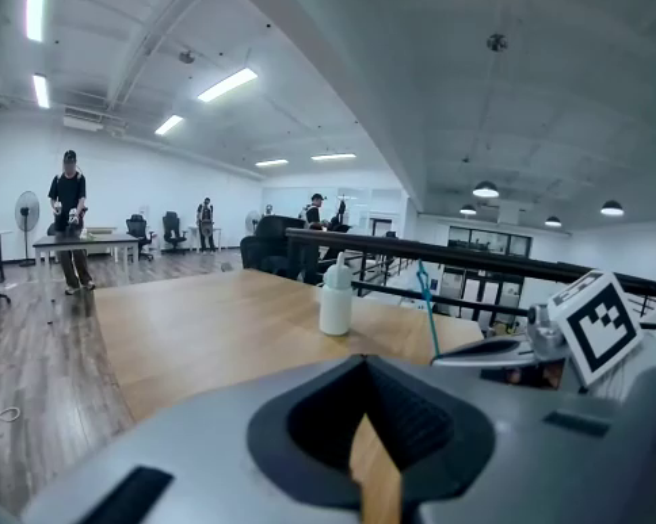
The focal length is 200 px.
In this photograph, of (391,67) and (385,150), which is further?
(385,150)

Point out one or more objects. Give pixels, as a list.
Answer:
- stick (426, 309)

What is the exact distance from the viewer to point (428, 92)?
2527mm

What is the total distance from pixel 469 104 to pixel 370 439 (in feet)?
14.62

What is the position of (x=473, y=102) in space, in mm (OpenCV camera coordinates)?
(2386, -2804, 2372)

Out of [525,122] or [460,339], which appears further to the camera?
[525,122]

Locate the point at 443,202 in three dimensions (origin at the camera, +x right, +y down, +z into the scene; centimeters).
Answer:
(346.8, -183.3, 538.5)

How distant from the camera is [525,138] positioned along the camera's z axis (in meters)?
2.67

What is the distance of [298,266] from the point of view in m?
1.22

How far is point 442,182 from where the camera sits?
5216mm

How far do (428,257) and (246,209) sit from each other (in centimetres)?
631.0

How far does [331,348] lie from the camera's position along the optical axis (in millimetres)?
476

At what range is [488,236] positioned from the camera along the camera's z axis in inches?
193.11

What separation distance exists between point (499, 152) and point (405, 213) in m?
2.93

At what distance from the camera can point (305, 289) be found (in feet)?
3.08

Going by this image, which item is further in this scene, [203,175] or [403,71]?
[203,175]

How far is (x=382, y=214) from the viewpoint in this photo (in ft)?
17.69

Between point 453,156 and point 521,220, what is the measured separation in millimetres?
3042
